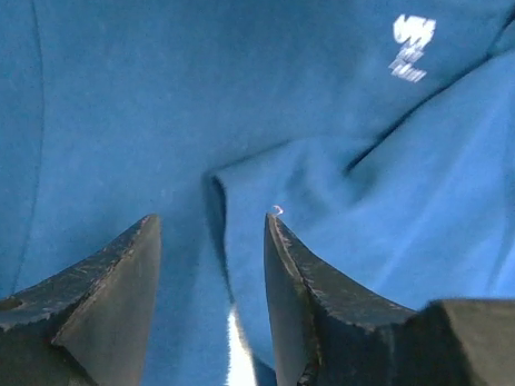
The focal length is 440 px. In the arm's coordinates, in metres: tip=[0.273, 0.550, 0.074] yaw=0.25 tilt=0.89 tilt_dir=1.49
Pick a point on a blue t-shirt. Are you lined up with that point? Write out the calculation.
Blue t-shirt: at (79, 71)
Spot straight below the gripper: (174, 209)
Gap right in the image ~ -0.039 m
Gap up in the image ~ 0.057 m
Image right, in the arm's axes = (cos(yaw), sin(yaw)) = (cos(0.25), sin(0.25)) = (0.969, 0.247)
Image up, in the arm's axes = (-sin(yaw), cos(yaw)) = (-0.247, 0.969)
Move = gap right * image right + gap up * image up = -0.039 * (0.969, 0.247) + 0.057 * (-0.247, 0.969) = (-0.052, 0.046) m
New position = tip + move = (0.273, 0.550) + (-0.052, 0.046) = (0.221, 0.596) m
Distance to move = sqrt((-0.052)**2 + 0.046**2) = 0.069 m
Lined up (within 0.02 m)? 0.069 >= 0.02, so no
